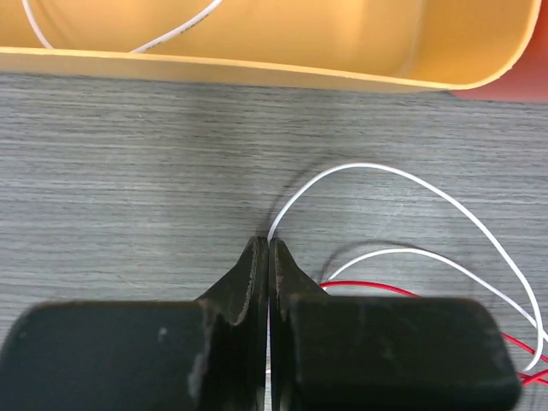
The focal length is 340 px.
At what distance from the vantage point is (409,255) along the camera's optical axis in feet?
0.509

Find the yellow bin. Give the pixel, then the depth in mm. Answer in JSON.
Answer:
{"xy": [257, 64], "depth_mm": 77}

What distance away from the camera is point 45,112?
135 millimetres

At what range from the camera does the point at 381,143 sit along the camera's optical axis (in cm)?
14.1

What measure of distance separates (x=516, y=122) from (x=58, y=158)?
193mm

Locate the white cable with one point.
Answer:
(403,174)

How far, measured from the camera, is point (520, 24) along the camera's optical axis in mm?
76

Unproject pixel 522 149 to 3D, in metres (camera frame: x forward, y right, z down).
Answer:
(0.142, 0.106, -0.025)

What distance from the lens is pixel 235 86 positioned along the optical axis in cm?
13.3

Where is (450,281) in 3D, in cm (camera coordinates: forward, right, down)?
(15.9, 8.4, 3.5)

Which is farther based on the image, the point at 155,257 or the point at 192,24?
the point at 155,257

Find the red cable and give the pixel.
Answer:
(377, 287)

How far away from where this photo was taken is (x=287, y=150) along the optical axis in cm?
14.1

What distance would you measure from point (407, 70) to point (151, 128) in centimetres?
10.4

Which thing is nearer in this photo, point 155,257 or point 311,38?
point 311,38

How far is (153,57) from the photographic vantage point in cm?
7.6

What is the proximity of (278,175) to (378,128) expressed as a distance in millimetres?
46

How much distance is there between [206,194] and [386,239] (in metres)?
0.083

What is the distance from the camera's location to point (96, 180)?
14.3cm
